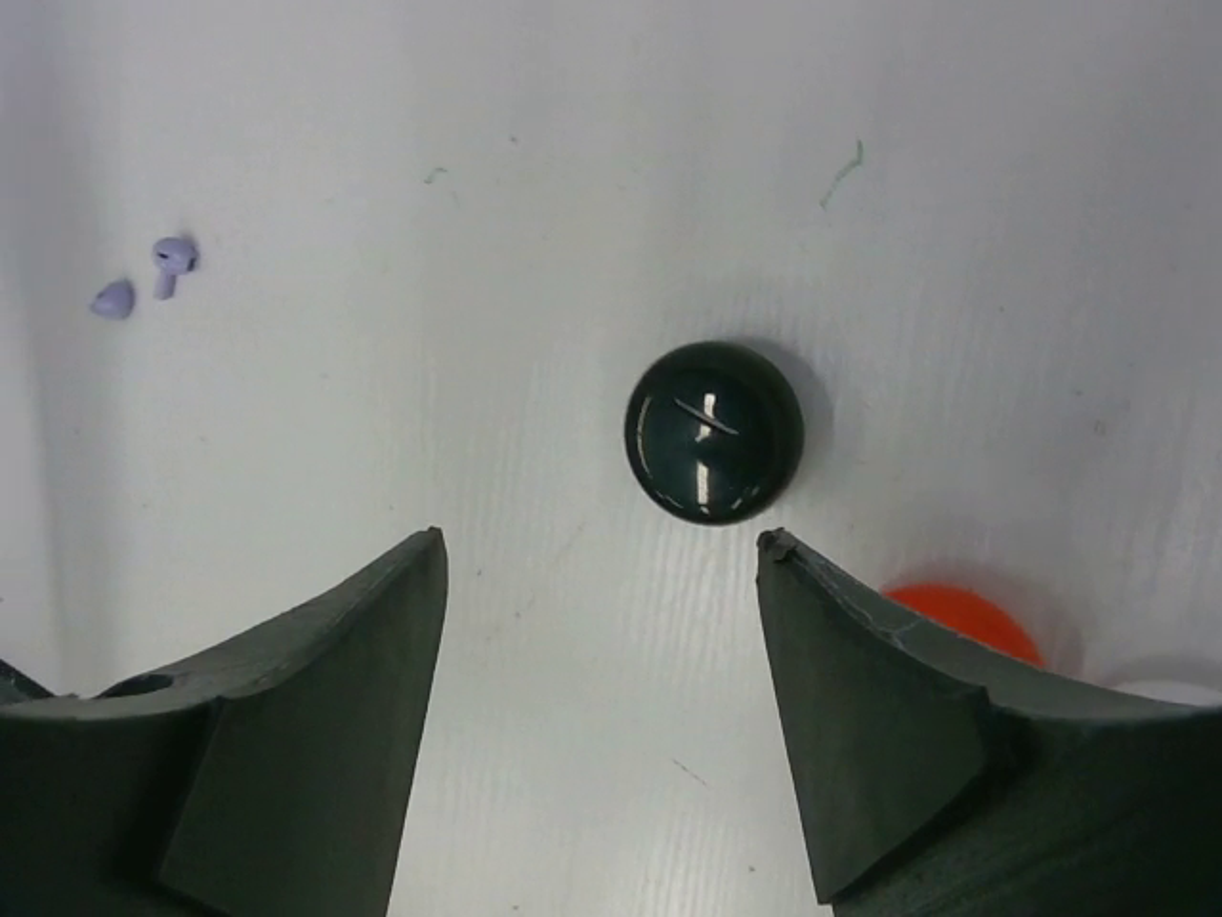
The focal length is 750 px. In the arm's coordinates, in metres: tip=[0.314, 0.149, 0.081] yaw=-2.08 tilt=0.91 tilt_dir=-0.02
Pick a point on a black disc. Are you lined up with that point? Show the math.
Black disc: at (711, 432)
Going straight down, the gripper lands at: (708, 504)
Gap right in the image ~ 0.001 m
Gap up in the image ~ 0.019 m
Image right, in the arm's axes = (cos(yaw), sin(yaw)) = (cos(-2.08), sin(-2.08)) = (-0.487, -0.873)
Image up, in the arm's axes = (-sin(yaw), cos(yaw)) = (0.873, -0.487)
Move = gap right * image right + gap up * image up = 0.001 * (-0.487, -0.873) + 0.019 * (0.873, -0.487) = (0.016, -0.010) m
Target = tip + move = (0.314, 0.149) + (0.016, -0.010) = (0.330, 0.139) m
Length of the move = sqrt(0.016**2 + (-0.010)**2) = 0.019 m
Lined up (within 0.02 m)? 0.019 < 0.02, so yes
